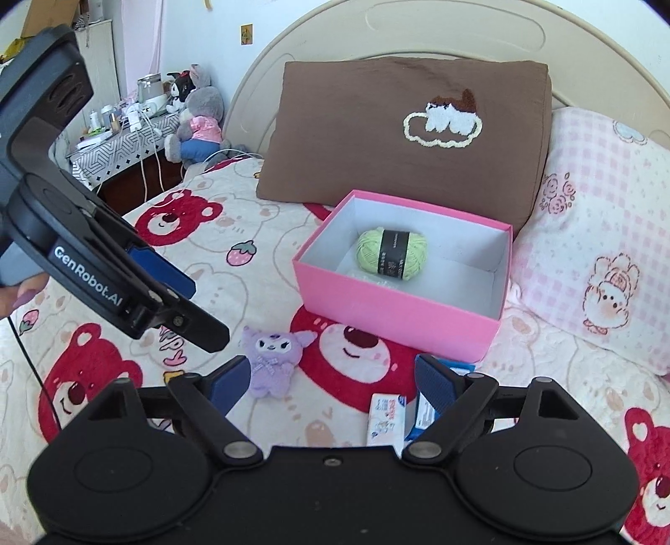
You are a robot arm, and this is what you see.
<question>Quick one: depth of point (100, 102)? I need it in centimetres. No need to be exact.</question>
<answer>176 centimetres</answer>
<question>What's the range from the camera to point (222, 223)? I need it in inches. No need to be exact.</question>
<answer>27 inches</answer>
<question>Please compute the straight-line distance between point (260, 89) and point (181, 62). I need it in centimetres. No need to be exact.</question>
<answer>78 centimetres</answer>
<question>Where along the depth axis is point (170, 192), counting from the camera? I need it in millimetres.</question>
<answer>808 millimetres</answer>
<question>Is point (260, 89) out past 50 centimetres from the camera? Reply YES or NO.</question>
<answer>YES</answer>
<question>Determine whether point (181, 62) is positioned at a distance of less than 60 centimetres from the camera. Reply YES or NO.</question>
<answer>NO</answer>
